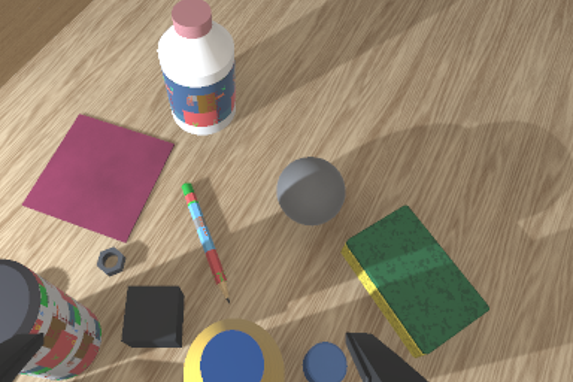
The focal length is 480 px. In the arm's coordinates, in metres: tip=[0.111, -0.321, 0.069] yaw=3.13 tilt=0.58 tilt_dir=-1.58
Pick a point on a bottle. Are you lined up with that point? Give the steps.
Bottle: at (233, 373)
Spot straight below the gripper: (208, 358)
Error right in the picture ≈ 0.012 m
Error up in the picture ≈ -0.007 m
Picture right, in the arm's axes = (cos(yaw), sin(yaw)) = (cos(3.13), sin(3.13)) = (-1.000, 0.012)
Picture up, in the arm's axes = (-sin(yaw), cos(yaw)) = (-0.012, -1.000)
Move = error right × picture right + error up × picture up = 0.012 × (-1.000, 0.012) + (-0.007) × (-0.012, -1.000) = (-0.012, 0.007) m
New position = tip + move = (0.111, -0.321) + (-0.012, 0.007) = (0.099, -0.314) m
Distance to move = √((-0.012)² + 0.007²) = 0.014 m
Lined up (within 0.02 m)? 0.014 < 0.02, so yes
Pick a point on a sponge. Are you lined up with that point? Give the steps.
Sponge: at (414, 281)
Spot straight below the gripper: (208, 358)
Error right in the picture ≈ 0.144 m
Error up in the picture ≈ 0.063 m
Picture right, in the arm's axes = (cos(yaw), sin(yaw)) = (cos(3.13), sin(3.13)) = (-1.000, 0.012)
Picture up, in the arm's axes = (-sin(yaw), cos(yaw)) = (-0.012, -1.000)
Move = error right × picture right + error up × picture up = 0.144 × (-1.000, 0.012) + 0.063 × (-0.012, -1.000) = (-0.145, -0.061) m
New position = tip + move = (0.111, -0.321) + (-0.145, -0.061) = (-0.034, -0.382) m
Distance to move = √((-0.145)² + (-0.061)²) = 0.157 m
Lined up (within 0.02 m)? 0.157 ≥ 0.02, so no
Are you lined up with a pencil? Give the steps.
Pencil: at (206, 239)
Spot straight below the gripper: (208, 358)
Error right in the picture ≈ -0.014 m
Error up in the picture ≈ 0.103 m
Picture right, in the arm's axes = (cos(yaw), sin(yaw)) = (cos(3.13), sin(3.13)) = (-1.000, 0.012)
Picture up, in the arm's axes = (-sin(yaw), cos(yaw)) = (-0.012, -1.000)
Move = error right × picture right + error up × picture up = -0.014 × (-1.000, 0.012) + 0.103 × (-0.012, -1.000) = (0.013, -0.103) m
New position = tip + move = (0.111, -0.321) + (0.013, -0.103) = (0.124, -0.424) m
Distance to move = √(0.013² + (-0.103)²) = 0.104 m
Lined up (within 0.02 m)? 0.104 ≥ 0.02, so no
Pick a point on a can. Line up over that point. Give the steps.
Can: at (12, 309)
Spot straight below the gripper: (208, 358)
Error right in the picture ≈ -0.102 m
Error up in the picture ≈ 0.025 m
Picture right, in the arm's axes = (cos(yaw), sin(yaw)) = (cos(3.13), sin(3.13)) = (-1.000, 0.012)
Picture up, in the arm's axes = (-sin(yaw), cos(yaw)) = (-0.012, -1.000)
Move = error right × picture right + error up × picture up = -0.102 × (-1.000, 0.012) + 0.025 × (-0.012, -1.000) = (0.102, -0.026) m
New position = tip + move = (0.111, -0.321) + (0.102, -0.026) = (0.213, -0.347) m
Distance to move = √(0.102² + (-0.026)²) = 0.105 m
Lined up to begin with (within 0.02 m)? 0.105 ≥ 0.02, so no
